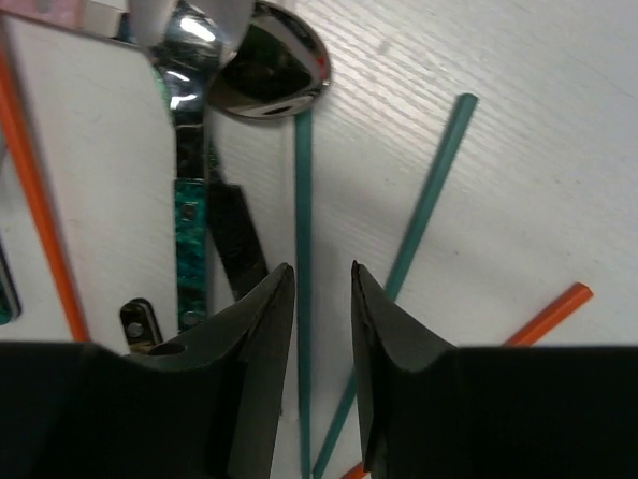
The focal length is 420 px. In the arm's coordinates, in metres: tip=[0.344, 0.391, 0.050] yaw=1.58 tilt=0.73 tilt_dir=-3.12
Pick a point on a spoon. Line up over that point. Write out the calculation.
Spoon: at (270, 66)
Going straight down, the gripper lands at: (325, 253)
Error right in the image ≈ -0.018 m
Error up in the image ≈ 0.072 m
Image right, in the arm's axes = (cos(yaw), sin(yaw)) = (cos(1.58), sin(1.58)) = (-0.009, 1.000)
Image up, in the arm's axes = (-sin(yaw), cos(yaw)) = (-1.000, -0.009)
Move = error right * image right + error up * image up = -0.018 * (-0.009, 1.000) + 0.072 * (-1.000, -0.009) = (-0.072, -0.019) m
Goal = tip + move = (0.344, 0.391) + (-0.072, -0.019) = (0.272, 0.372) m
Distance to move = sqrt((-0.072)^2 + (-0.019)^2) = 0.074 m
Lined up before the move (within 0.02 m)? 0.074 >= 0.02, so no
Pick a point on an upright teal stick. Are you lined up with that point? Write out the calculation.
Upright teal stick: at (304, 178)
Going straight down, the gripper lands at: (325, 253)
Error right in the image ≈ -0.009 m
Error up in the image ≈ 0.032 m
Image right, in the arm's axes = (cos(yaw), sin(yaw)) = (cos(1.58), sin(1.58)) = (-0.009, 1.000)
Image up, in the arm's axes = (-sin(yaw), cos(yaw)) = (-1.000, -0.009)
Move = error right * image right + error up * image up = -0.009 * (-0.009, 1.000) + 0.032 * (-1.000, -0.009) = (-0.032, -0.009) m
Goal = tip + move = (0.344, 0.391) + (-0.032, -0.009) = (0.312, 0.382) m
Distance to move = sqrt((-0.032)^2 + (-0.009)^2) = 0.033 m
Lined up (within 0.02 m)? 0.033 >= 0.02, so no
